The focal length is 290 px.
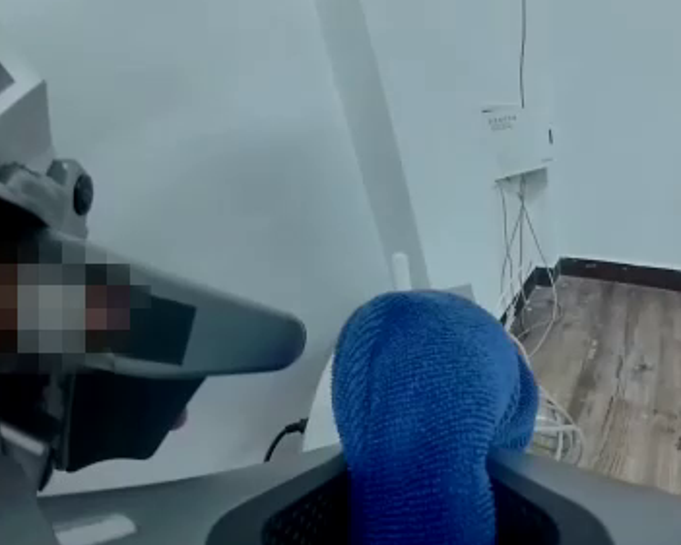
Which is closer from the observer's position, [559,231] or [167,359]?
[167,359]

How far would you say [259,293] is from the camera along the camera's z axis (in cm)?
51.0

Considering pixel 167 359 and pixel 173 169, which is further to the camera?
pixel 173 169

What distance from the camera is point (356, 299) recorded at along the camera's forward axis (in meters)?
0.620

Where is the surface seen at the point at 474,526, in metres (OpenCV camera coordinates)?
(0.032, 0.070, 0.057)

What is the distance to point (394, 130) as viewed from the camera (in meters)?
0.484

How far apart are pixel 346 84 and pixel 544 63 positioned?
733 mm

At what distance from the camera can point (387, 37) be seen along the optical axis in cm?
44.7

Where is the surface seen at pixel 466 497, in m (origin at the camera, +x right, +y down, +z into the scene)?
(0.030, 0.061, 0.060)

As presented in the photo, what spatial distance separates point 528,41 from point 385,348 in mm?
1060

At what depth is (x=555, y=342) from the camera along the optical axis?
69.9 centimetres

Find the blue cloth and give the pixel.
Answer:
(414,450)

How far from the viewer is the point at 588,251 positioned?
868mm

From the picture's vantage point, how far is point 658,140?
53.6 centimetres

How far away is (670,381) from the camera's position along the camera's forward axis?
401mm

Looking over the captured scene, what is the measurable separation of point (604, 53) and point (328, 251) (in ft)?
3.426

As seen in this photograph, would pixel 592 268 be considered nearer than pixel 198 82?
No

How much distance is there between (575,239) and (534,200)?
30.1cm
